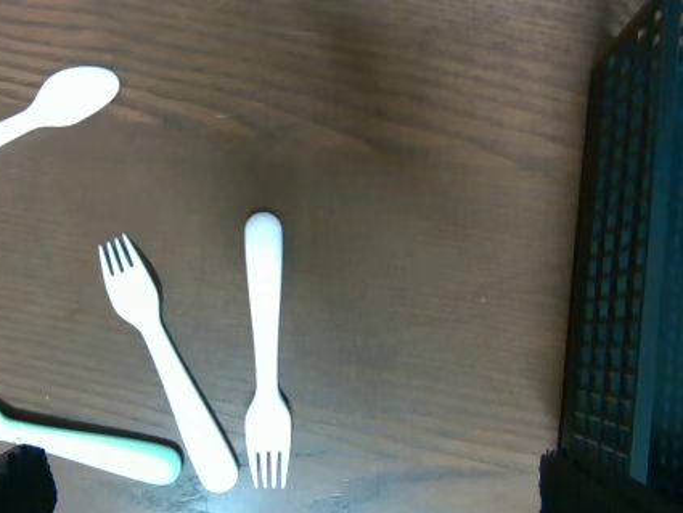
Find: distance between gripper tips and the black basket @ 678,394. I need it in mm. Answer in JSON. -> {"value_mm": 312}
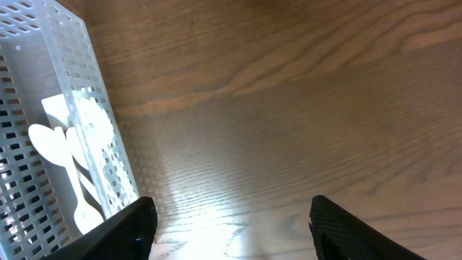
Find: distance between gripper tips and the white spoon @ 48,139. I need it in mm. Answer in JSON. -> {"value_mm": 300}
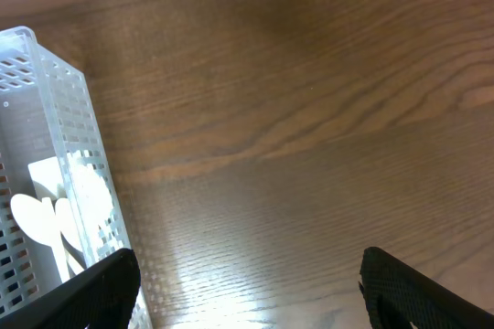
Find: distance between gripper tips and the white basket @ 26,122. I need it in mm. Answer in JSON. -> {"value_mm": 335}
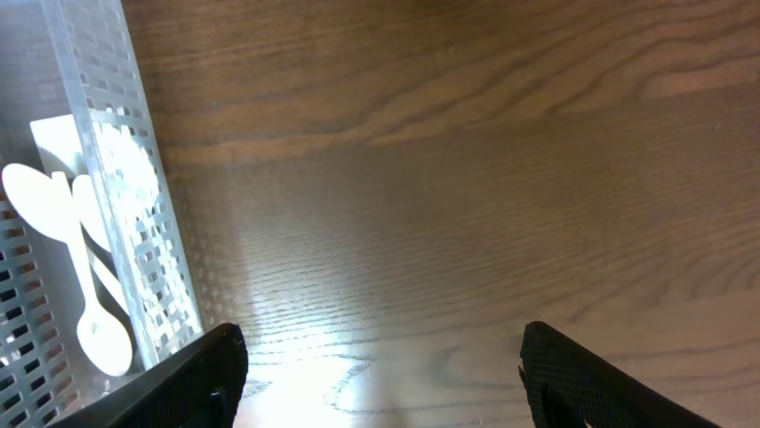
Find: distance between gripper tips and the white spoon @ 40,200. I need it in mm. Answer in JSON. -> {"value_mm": 303}
